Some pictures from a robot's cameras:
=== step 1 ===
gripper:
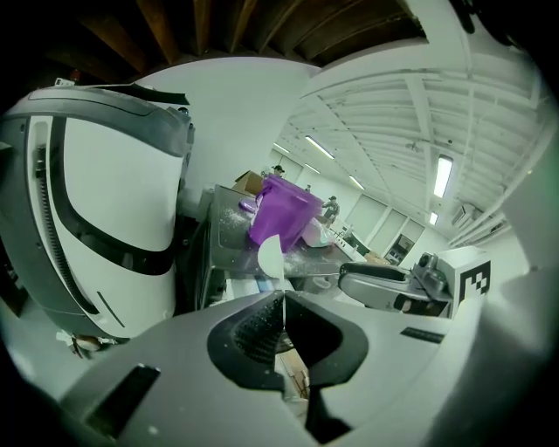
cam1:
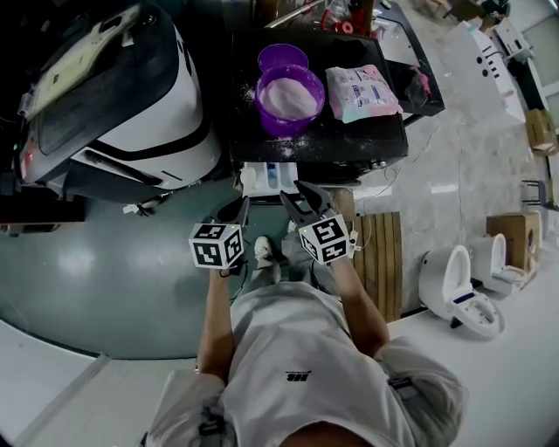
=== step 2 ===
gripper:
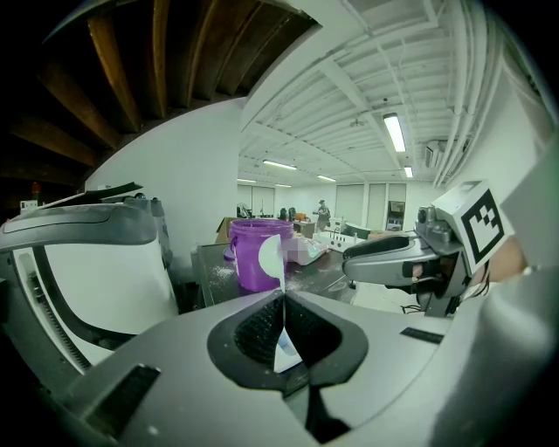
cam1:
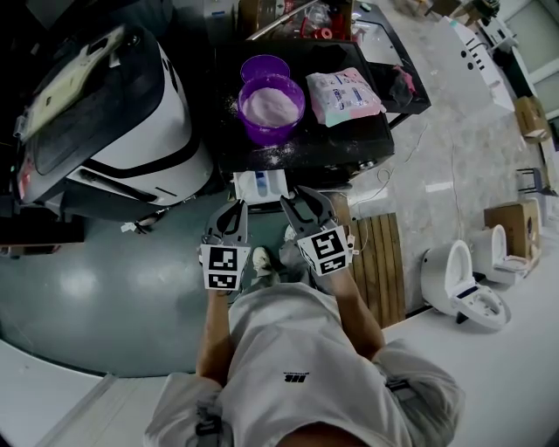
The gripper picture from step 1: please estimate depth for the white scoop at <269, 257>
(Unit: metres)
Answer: 0.13
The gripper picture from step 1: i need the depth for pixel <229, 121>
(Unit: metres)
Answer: 1.12
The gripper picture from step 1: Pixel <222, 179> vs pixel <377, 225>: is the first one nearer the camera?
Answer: Yep
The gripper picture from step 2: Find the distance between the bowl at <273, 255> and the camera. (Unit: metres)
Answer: 0.13
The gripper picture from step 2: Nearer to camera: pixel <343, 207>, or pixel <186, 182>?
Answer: pixel <186, 182>
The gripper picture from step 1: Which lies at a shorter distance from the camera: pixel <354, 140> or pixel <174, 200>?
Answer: pixel <174, 200>
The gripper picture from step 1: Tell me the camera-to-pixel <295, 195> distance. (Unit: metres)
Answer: 0.26
